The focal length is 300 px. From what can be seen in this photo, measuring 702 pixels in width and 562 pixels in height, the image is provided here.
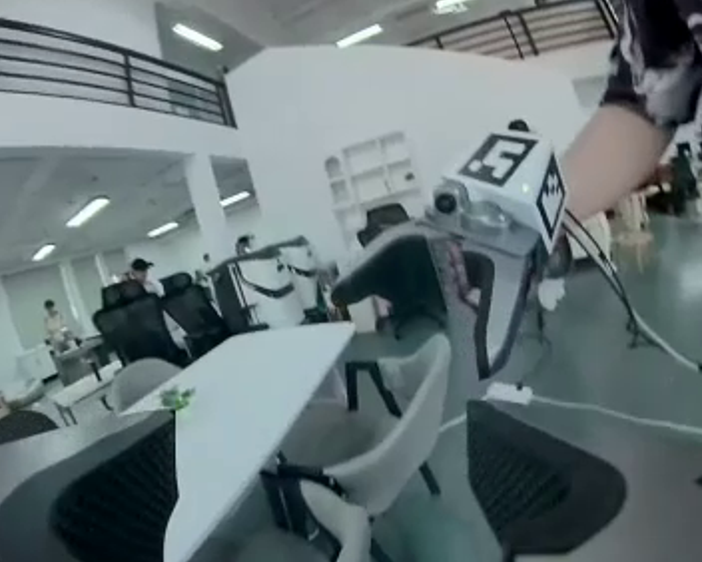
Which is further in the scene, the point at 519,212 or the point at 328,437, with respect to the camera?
the point at 328,437

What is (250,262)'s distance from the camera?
2.802 metres

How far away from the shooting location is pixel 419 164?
323.6cm

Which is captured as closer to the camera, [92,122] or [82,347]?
[92,122]

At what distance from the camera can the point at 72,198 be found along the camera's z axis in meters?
3.070

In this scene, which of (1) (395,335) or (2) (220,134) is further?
(2) (220,134)

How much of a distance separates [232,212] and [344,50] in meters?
4.923

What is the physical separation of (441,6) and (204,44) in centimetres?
563.1

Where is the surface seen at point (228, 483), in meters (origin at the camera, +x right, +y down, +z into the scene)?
(-0.209, 0.363, 0.455)

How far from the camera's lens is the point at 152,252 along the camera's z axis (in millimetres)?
6814

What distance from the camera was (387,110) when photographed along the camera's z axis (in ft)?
10.309

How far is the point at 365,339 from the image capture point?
115.23 inches

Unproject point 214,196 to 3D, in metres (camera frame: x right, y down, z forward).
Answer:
(-1.667, -1.037, 3.371)

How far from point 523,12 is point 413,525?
21.017 feet

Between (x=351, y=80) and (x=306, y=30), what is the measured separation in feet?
15.884

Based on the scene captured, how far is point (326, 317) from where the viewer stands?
356.2cm

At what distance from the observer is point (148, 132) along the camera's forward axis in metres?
2.501

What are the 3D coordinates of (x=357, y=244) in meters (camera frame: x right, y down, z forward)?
(0.087, -0.446, 3.621)

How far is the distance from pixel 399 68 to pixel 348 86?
25.22 inches

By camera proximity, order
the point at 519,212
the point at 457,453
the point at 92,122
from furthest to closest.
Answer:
the point at 92,122 → the point at 457,453 → the point at 519,212

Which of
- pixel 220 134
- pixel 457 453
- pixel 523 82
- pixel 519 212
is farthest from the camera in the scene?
pixel 220 134

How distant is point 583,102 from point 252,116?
4675mm

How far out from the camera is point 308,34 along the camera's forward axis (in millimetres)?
6118
